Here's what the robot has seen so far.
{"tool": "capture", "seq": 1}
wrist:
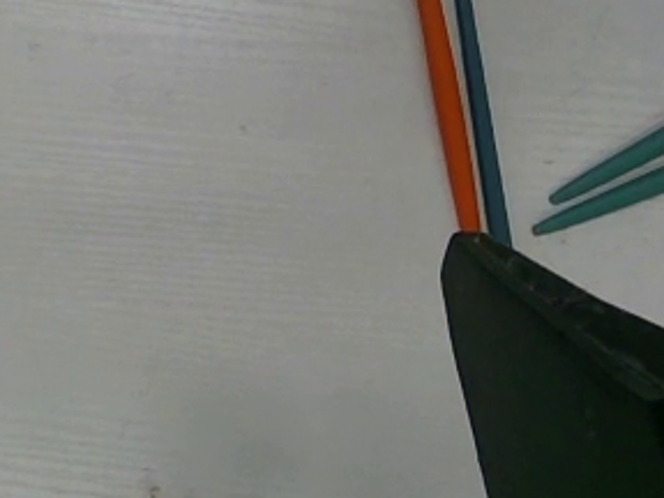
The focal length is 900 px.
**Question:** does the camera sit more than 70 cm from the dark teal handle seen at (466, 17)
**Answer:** no

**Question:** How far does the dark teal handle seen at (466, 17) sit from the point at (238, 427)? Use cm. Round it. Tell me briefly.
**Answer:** Just about 16 cm.

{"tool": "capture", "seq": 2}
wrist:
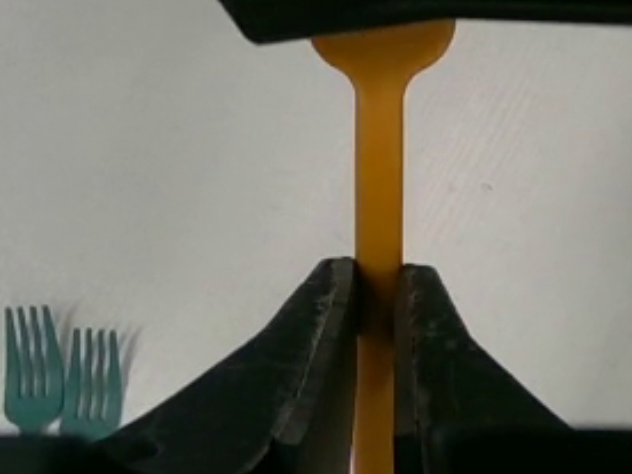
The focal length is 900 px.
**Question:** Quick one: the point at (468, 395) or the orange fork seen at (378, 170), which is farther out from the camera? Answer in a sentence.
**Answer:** It would be the orange fork seen at (378, 170).

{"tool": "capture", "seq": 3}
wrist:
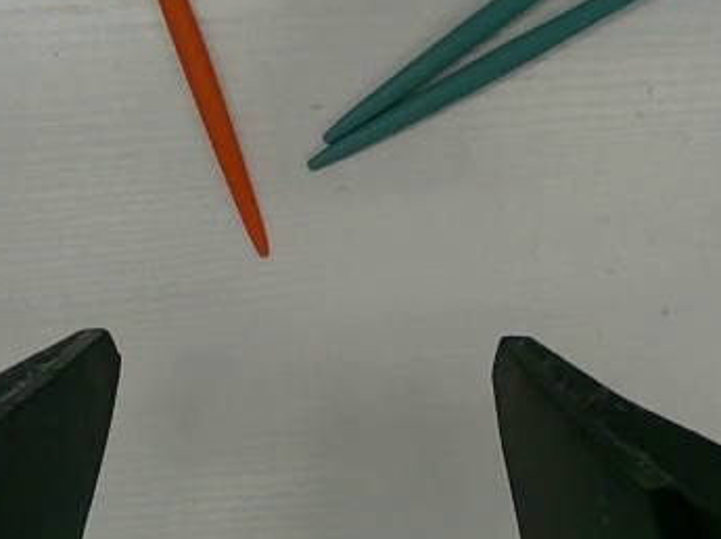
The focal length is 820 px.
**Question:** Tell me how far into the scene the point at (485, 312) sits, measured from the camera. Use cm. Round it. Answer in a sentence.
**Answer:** I'd estimate 27 cm.

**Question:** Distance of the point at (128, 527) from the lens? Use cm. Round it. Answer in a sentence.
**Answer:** It's roughly 26 cm from the lens.

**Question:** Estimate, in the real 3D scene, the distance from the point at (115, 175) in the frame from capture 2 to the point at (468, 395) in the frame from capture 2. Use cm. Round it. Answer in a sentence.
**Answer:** It comes to 33 cm.

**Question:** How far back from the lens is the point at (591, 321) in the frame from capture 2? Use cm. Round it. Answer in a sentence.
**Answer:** Its depth is about 38 cm.

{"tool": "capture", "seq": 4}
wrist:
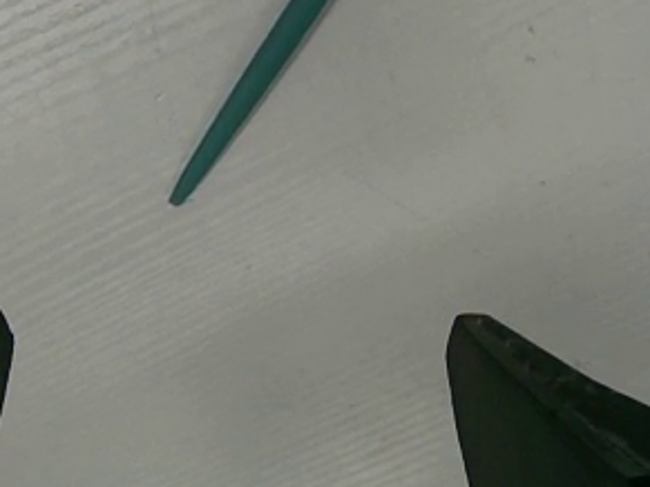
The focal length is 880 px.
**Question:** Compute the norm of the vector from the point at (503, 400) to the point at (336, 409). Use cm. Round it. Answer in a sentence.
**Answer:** They're about 15 cm apart.

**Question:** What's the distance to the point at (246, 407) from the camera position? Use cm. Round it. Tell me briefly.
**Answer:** Maybe 26 cm.

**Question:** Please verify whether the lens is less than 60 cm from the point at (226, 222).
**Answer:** yes

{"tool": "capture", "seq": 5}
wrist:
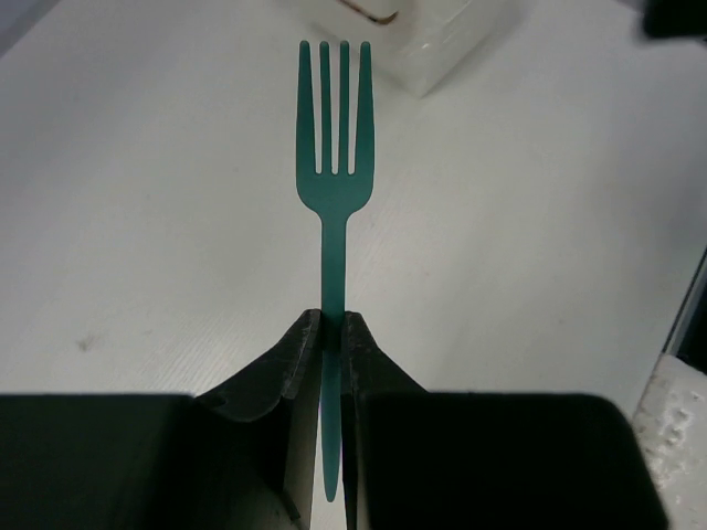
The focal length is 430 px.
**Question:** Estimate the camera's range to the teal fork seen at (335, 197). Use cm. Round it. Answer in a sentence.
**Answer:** The camera is 13 cm from the teal fork seen at (335, 197).

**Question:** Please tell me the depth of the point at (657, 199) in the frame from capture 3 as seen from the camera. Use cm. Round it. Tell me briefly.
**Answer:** 27 cm from the camera.

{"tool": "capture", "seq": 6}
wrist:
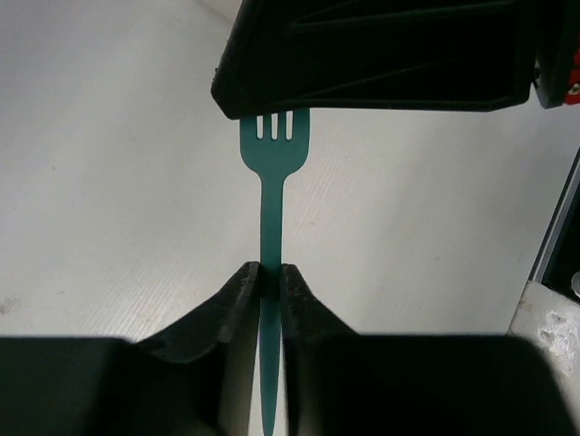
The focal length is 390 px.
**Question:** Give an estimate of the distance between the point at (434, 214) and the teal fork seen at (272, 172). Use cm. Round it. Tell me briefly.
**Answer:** Looks like 32 cm.

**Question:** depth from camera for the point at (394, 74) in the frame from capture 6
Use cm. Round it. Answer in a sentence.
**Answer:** It's 10 cm away.

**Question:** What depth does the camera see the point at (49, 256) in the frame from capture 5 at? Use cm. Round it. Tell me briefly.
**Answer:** 38 cm from the camera.

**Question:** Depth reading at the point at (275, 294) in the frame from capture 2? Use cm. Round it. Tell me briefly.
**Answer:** Somewhere near 39 cm.

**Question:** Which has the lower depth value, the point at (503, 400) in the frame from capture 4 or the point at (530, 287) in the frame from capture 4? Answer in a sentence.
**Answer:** The point at (503, 400) in the frame from capture 4 is closer to the camera.

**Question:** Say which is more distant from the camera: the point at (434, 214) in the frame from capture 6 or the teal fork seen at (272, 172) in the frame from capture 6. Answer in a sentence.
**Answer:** It's the point at (434, 214) in the frame from capture 6.

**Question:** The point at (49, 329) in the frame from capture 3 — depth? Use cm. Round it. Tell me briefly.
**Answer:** Depth: 25 cm.

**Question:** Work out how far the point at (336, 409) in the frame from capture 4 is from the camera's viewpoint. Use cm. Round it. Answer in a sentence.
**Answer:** The depth is 27 cm.

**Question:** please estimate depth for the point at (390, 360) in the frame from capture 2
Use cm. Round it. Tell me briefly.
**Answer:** 14 cm from the camera.

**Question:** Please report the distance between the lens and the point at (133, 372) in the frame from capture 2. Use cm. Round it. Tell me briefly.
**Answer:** About 38 cm from the camera.

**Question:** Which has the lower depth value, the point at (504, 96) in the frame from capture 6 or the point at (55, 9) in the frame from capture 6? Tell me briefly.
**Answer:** the point at (504, 96) in the frame from capture 6

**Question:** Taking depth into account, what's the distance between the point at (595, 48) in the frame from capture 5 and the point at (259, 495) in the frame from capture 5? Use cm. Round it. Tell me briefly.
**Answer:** Around 57 cm, point to point.

